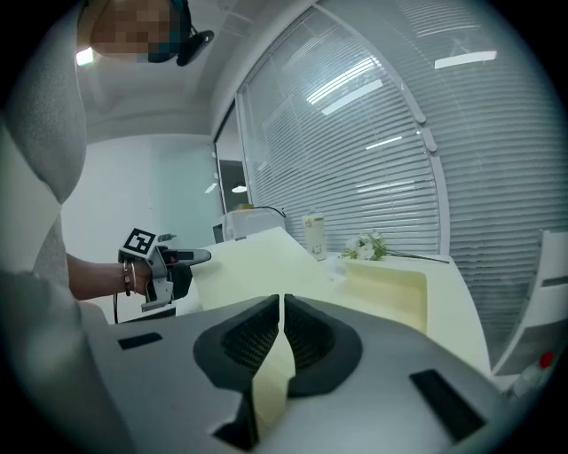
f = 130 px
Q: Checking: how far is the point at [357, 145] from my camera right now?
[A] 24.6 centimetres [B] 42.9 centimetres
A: B
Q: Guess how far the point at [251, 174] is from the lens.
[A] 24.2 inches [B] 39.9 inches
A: B
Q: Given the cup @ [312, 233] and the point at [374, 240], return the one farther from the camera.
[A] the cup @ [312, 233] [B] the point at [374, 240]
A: A
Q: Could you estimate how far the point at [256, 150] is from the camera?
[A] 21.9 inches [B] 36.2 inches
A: B
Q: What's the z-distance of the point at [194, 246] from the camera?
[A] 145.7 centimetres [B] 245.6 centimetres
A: A
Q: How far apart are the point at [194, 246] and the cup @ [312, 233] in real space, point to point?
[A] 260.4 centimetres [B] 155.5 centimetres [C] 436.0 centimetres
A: B
